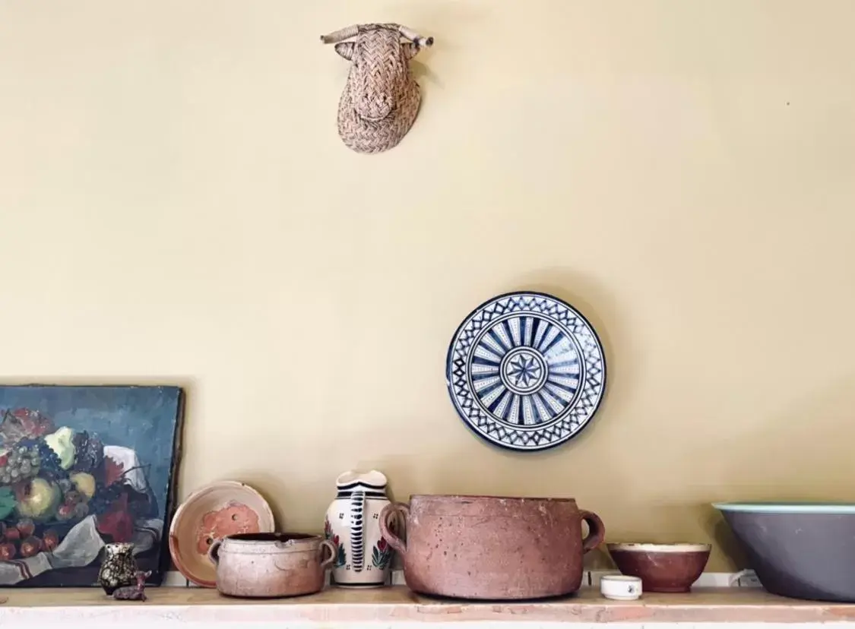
- Along whichever side is longest, how long is the small red glazed bowl at (662, 564)? Measure in feet. Answer in JSON.
- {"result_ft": 0.5}
- need width of the wall-mounted decorative plate at (526, 371)
Measure in feet. Answer in JSON.
- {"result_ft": 1.0}
- The large terracotta cooking pot or the terracotta shallow dish at (214, 526): which one's larger? Answer in JSON.
- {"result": "large terracotta cooking pot"}
- For this image, determine the depth of the woven straw bull head. Measure in feet. Answer in JSON.
- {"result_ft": 6.7}
- what length is the woven straw bull head
Measure in feet. Answer in JSON.
- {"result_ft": 0.8}
